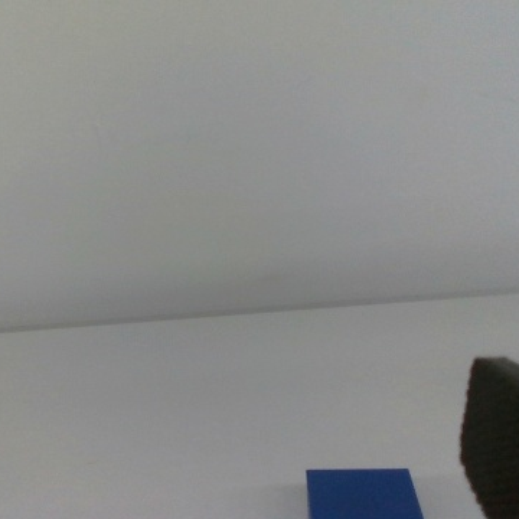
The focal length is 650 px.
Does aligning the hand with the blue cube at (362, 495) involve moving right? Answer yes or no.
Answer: Yes
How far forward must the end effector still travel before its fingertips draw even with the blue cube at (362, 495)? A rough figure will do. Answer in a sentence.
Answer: The approach-axis offset between the TCP and the blue cube at (362, 495) is 15 centimeters.
